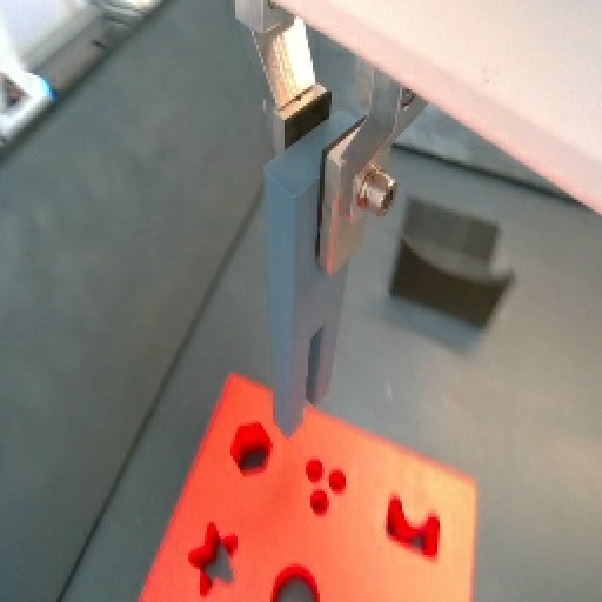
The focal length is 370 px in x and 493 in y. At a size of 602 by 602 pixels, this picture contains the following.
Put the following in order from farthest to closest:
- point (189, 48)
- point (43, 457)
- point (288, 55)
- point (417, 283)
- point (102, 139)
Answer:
point (189, 48)
point (417, 283)
point (102, 139)
point (43, 457)
point (288, 55)

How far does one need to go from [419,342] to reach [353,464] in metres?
0.165

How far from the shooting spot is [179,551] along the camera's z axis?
285 millimetres

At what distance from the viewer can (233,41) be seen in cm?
54.0

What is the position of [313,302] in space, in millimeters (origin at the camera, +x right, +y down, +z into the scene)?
(9, 0, 167)

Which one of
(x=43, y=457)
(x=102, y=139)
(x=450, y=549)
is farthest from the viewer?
(x=102, y=139)

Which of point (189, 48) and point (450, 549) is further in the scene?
point (189, 48)

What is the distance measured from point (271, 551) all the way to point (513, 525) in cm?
22.9

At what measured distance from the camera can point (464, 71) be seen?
6.5cm

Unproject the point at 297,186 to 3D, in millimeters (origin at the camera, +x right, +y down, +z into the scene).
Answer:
(1, -28, 119)

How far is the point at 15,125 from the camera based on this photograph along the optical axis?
0.457 meters

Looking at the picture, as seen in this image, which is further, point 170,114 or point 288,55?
point 170,114

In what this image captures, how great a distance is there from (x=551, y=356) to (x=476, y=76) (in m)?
0.452

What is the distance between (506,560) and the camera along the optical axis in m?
0.326

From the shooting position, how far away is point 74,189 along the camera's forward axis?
359mm

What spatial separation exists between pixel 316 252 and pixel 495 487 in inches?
12.55

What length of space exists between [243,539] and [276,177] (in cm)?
24.1

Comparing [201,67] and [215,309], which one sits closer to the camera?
[215,309]

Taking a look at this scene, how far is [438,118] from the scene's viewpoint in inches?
22.56

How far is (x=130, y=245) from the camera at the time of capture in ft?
1.285

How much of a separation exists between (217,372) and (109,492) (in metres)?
0.135

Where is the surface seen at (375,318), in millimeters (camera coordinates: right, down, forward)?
(98, 14, 446)

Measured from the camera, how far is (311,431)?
0.329 m
